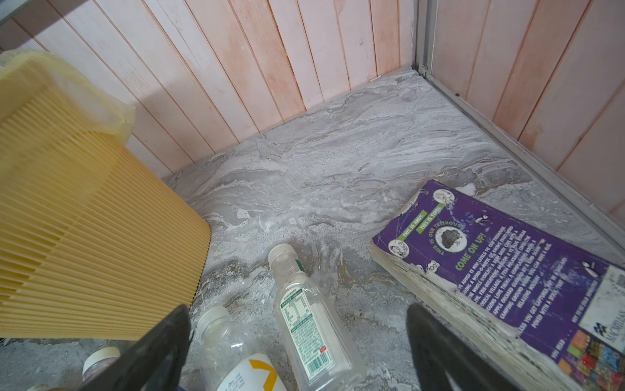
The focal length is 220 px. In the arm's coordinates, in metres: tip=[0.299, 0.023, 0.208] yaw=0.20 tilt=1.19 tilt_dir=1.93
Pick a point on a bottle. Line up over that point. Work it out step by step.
Bottle: at (328, 367)
Going straight down, the gripper lands at: (358, 352)
Gap right in the picture ≈ -0.023 m
Gap up in the picture ≈ -0.012 m
Picture right, in the arm's axes = (cos(yaw), sin(yaw)) = (cos(0.20), sin(0.20)) = (0.980, 0.199)
Picture up, in the arm's axes = (-sin(yaw), cos(yaw)) = (-0.199, 0.980)
Move = gap right × picture right + gap up × picture up = -0.023 × (0.980, 0.199) + (-0.012) × (-0.199, 0.980) = (-0.020, -0.016) m
New position = tip + move = (0.299, 0.023) + (-0.020, -0.016) = (0.279, 0.007) m
Length of the move = √((-0.020)² + (-0.016)²) = 0.026 m
Already lined up (within 0.02 m)? 0.026 ≥ 0.02, so no
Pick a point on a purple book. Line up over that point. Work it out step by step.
Purple book: at (545, 287)
Going straight down, the gripper lands at: (358, 352)
Gap right in the picture ≈ 0.172 m
Gap up in the picture ≈ 0.039 m
Picture right, in the arm's axes = (cos(yaw), sin(yaw)) = (cos(0.20), sin(0.20)) = (0.980, 0.199)
Picture up, in the arm's axes = (-sin(yaw), cos(yaw)) = (-0.199, 0.980)
Move = gap right × picture right + gap up × picture up = 0.172 × (0.980, 0.199) + 0.039 × (-0.199, 0.980) = (0.161, 0.072) m
New position = tip + move = (0.299, 0.023) + (0.161, 0.072) = (0.460, 0.095) m
Length of the move = √(0.161² + 0.072²) = 0.176 m
Already lined up (within 0.02 m)? 0.176 ≥ 0.02, so no
